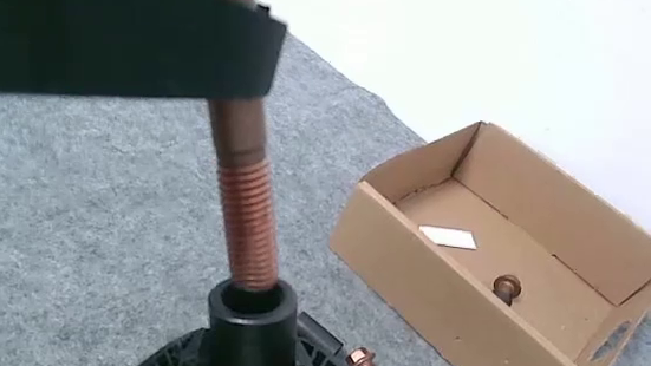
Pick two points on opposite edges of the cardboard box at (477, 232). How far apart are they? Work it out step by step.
True size ≈ 20.0 cm
Opposite edges: (397, 156), (614, 361)
Apparent size = sqrt((614 - 397)^2 + (361 - 156)^2) = 299 px
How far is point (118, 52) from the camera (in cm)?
6.8
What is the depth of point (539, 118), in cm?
46.9
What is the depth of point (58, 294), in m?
0.327
